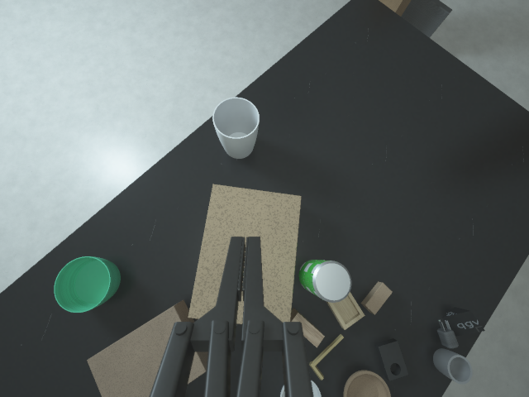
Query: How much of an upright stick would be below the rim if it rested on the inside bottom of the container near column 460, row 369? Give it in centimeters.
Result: roughly 3.6cm
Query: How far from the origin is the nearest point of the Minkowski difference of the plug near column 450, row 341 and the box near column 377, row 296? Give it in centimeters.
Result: roughly 11.0cm
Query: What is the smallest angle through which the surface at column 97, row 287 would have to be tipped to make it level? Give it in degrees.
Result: roughly 0 deg
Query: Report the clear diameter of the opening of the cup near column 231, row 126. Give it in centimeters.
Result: roughly 8.5cm
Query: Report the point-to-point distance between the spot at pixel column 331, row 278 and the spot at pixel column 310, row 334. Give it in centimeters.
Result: roughly 13.2cm
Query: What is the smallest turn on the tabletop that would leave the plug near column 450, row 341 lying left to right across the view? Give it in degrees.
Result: roughly 78 deg
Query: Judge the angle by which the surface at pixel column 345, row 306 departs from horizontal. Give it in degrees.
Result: roughly 0 deg
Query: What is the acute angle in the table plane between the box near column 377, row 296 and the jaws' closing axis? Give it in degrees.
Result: roughly 45 deg
